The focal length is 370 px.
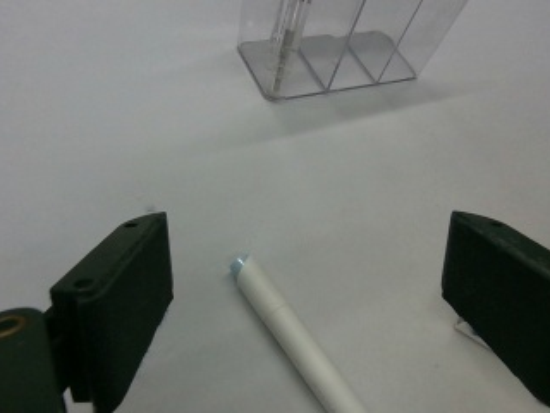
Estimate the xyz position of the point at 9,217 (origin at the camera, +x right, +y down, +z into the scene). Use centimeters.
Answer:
(-11.5, 0.5, 16.2)

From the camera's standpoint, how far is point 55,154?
18.3cm

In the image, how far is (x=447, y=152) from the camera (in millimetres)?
241

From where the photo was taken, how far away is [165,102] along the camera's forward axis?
0.710ft

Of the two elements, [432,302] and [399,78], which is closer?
[432,302]

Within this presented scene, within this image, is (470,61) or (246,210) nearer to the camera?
(246,210)

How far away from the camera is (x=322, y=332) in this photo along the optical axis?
163 mm

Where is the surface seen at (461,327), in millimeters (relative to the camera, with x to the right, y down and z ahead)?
(88, 57, 175)

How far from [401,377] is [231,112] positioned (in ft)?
0.540

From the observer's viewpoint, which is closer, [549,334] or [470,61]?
[549,334]

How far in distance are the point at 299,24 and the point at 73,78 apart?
0.429 feet

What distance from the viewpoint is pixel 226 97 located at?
228mm

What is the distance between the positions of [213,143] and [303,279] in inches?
3.52

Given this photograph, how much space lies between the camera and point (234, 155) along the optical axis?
0.674 feet

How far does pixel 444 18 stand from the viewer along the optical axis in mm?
232

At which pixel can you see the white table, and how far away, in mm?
[43,112], 195 mm

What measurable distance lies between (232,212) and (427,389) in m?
0.118

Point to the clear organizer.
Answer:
(344, 47)

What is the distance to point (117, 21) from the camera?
0.246m

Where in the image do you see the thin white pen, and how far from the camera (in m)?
(293, 336), 0.150 m
